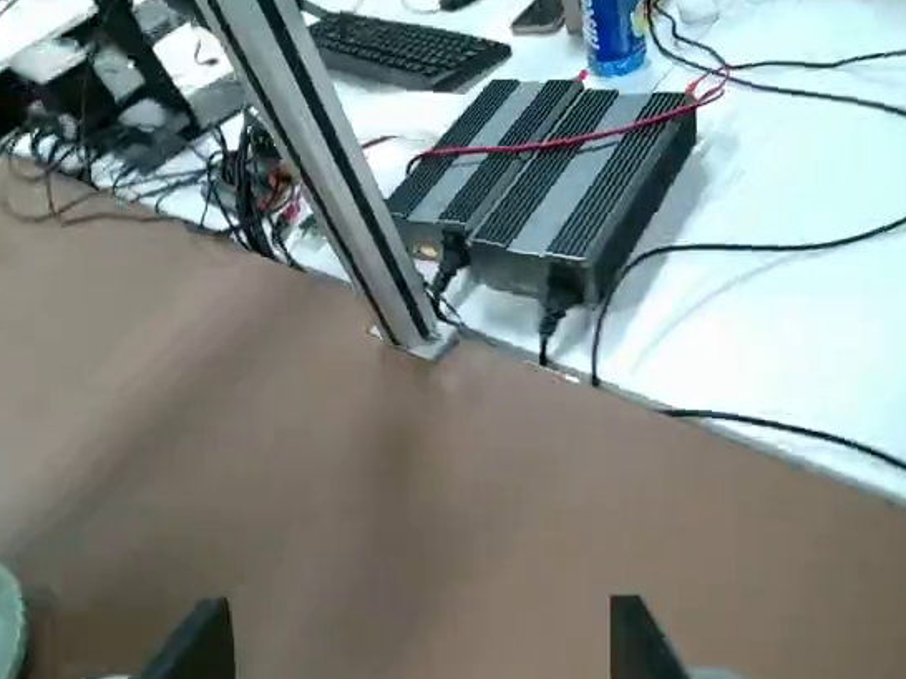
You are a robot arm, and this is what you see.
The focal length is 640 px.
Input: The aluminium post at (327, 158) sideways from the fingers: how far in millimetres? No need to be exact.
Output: 77 left
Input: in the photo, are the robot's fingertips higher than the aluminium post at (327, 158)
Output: no
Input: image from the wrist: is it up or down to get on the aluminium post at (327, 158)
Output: up
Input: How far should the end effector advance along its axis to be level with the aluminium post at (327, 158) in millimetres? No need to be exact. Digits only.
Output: 271
